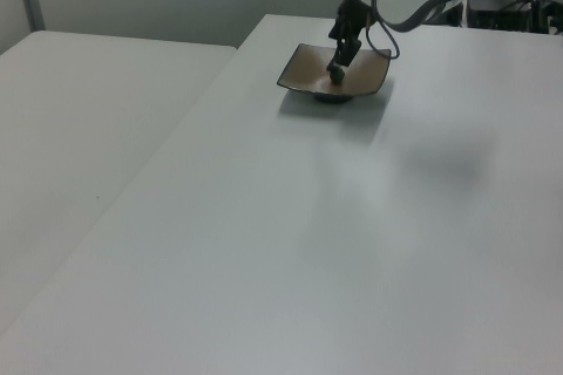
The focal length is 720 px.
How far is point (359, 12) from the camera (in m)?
1.314
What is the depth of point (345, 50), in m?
1.349
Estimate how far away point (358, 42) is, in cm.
133.6
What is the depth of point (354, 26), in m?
1.340
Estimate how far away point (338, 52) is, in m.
1.380
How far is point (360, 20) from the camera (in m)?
1.327
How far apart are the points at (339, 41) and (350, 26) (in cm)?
3.6
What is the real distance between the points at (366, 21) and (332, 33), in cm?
14.5
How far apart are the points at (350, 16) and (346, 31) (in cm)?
3.8
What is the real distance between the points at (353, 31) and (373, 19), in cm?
4.4
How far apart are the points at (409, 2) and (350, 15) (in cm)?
21.7
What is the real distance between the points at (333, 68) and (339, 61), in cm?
4.5
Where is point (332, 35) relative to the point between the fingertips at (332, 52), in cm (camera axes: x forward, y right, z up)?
2.0, 0.3, 3.8
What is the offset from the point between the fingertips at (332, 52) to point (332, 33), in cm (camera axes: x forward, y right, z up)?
1.5, 0.2, 4.2
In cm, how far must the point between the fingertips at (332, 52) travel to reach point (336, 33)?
4.5
